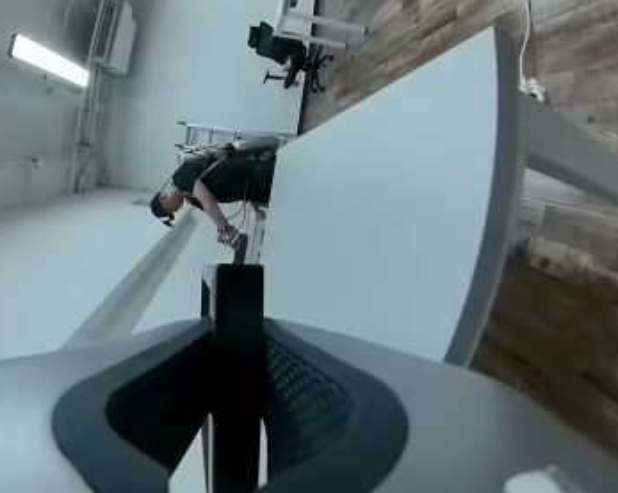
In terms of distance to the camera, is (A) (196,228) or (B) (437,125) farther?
(A) (196,228)

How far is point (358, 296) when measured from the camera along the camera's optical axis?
1.051 ft

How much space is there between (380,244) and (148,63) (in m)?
4.286

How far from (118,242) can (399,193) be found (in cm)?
207.5

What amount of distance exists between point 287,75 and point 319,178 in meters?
2.888

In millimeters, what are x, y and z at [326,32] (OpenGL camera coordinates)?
(350, 2591, -2766)

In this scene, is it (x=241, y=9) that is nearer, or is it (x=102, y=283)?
(x=102, y=283)

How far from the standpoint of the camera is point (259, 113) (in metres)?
3.448

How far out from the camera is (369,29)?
5.771ft

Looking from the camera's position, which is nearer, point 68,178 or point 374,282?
point 374,282

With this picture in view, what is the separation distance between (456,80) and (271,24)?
166.64 inches

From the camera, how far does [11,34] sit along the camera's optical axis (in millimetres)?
1001

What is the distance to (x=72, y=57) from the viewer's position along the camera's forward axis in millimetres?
1955

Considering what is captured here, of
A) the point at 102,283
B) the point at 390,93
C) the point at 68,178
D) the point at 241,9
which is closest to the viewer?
the point at 390,93

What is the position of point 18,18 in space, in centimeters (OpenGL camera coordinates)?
(-256.3, 200.3, -98.8)

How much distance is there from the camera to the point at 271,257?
2.983ft

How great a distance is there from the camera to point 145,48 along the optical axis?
274.5 centimetres

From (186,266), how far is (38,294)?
45.57 inches

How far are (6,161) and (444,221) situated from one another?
3005 millimetres

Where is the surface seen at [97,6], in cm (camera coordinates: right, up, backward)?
(-269.9, 316.4, -198.5)

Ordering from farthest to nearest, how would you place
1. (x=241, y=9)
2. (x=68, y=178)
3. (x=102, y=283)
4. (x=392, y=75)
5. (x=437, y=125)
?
1. (x=241, y=9)
2. (x=68, y=178)
3. (x=392, y=75)
4. (x=102, y=283)
5. (x=437, y=125)

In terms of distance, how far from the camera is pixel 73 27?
69.58 inches

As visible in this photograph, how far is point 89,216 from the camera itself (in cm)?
205.1
